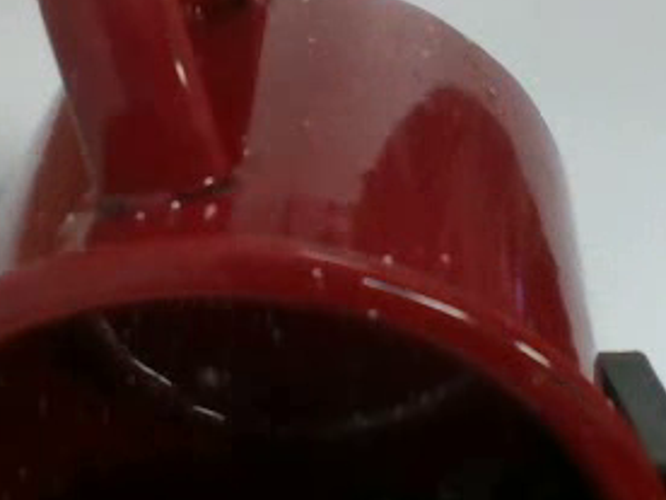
1. From the camera's point of view, which is nearer: the spot at pixel (657, 416) or the spot at pixel (387, 194)?
a: the spot at pixel (657, 416) b: the spot at pixel (387, 194)
b: the spot at pixel (387, 194)
2. From the camera's point of view, which is nearer: the spot at pixel (187, 435) or the spot at pixel (425, 317)?
a: the spot at pixel (187, 435) b: the spot at pixel (425, 317)
b: the spot at pixel (425, 317)
3. From the camera's point of view, which is nearer: the spot at pixel (285, 247) or the spot at pixel (25, 112)?
a: the spot at pixel (25, 112) b: the spot at pixel (285, 247)
b: the spot at pixel (285, 247)
4. Where along the depth axis is the spot at pixel (546, 399), counting from the camera?
a: 0.190 m b: 0.271 m c: 0.134 m
c: 0.134 m
